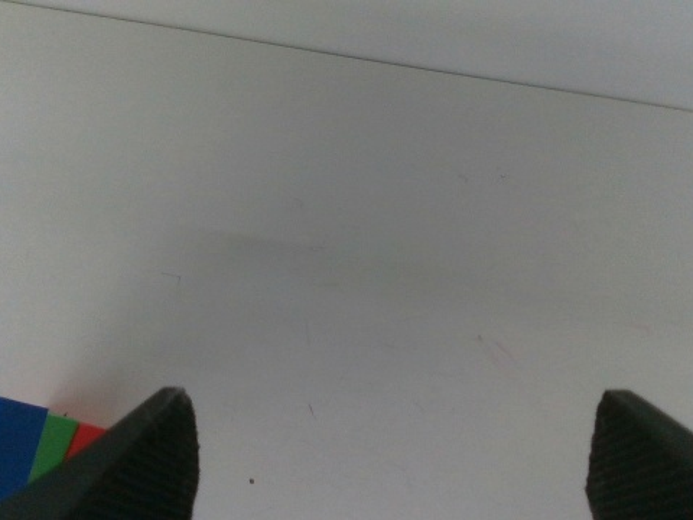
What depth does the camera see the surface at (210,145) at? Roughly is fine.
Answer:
Roughly 523 millimetres.
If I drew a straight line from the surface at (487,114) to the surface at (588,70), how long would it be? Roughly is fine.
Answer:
Close to 83 millimetres.
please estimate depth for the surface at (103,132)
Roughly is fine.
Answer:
The depth is 530 millimetres.
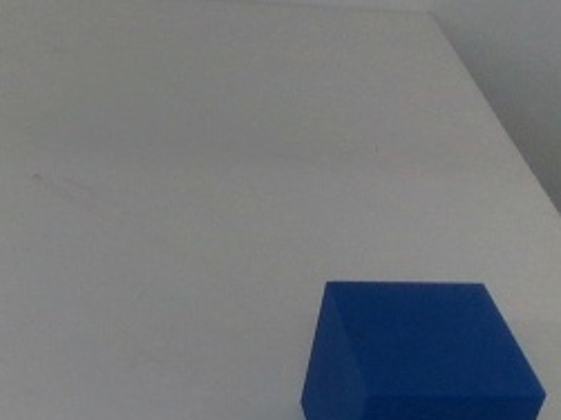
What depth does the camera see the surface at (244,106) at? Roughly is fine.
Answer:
Roughly 520 millimetres.
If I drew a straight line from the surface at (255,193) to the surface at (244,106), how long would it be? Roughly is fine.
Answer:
Close to 83 millimetres.
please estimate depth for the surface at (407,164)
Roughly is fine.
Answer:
The depth is 494 millimetres.
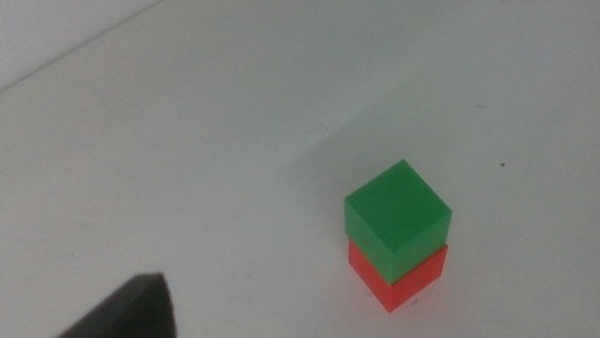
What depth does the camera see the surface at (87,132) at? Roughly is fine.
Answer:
Roughly 659 millimetres.
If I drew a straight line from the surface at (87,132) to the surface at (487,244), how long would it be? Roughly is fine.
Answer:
Close to 358 millimetres.
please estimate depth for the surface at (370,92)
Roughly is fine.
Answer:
The depth is 655 millimetres.
